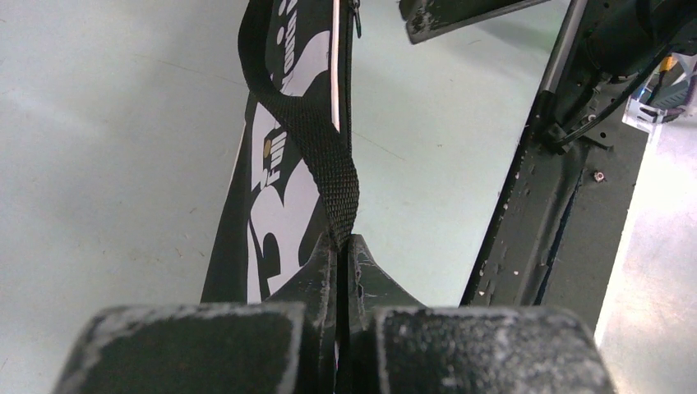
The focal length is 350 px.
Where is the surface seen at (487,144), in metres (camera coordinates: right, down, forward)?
(0.132, -0.052, 0.340)

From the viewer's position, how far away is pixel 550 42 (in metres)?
0.367

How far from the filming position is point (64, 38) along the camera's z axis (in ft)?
0.999

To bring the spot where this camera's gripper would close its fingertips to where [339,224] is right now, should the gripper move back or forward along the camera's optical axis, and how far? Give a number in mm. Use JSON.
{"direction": "back", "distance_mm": 28}

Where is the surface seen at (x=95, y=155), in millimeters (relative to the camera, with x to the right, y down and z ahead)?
(-213, -35, 292)

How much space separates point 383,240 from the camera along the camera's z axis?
0.312 m

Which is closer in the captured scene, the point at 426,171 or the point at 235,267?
the point at 235,267

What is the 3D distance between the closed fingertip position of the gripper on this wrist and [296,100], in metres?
0.071

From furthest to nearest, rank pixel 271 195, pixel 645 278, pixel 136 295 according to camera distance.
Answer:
pixel 645 278
pixel 136 295
pixel 271 195

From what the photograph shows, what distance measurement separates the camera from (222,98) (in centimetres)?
31.4

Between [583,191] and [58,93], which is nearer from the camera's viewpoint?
[58,93]

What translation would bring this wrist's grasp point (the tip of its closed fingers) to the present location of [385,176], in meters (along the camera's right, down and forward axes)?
(0.034, -0.037, 0.172)

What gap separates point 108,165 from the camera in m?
0.292

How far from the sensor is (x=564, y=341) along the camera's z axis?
32 millimetres

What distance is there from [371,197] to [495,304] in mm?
146

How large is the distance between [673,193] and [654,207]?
0.028m

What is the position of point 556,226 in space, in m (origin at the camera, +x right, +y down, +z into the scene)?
(0.194, 0.027, 0.332)

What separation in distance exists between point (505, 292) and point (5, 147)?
0.439 meters

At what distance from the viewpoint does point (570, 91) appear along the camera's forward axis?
13.83 inches

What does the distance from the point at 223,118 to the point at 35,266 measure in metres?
0.186

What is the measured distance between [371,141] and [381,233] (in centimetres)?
8.5

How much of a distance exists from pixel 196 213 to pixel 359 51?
21.0 cm

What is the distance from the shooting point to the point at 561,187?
33.9 centimetres

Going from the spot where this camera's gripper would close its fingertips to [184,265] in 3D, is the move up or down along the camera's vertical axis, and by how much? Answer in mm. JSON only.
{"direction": "down", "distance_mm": 38}

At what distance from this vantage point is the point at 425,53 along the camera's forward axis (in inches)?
13.66

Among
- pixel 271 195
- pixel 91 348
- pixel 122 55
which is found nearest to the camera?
pixel 91 348

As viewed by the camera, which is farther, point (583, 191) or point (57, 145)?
point (583, 191)
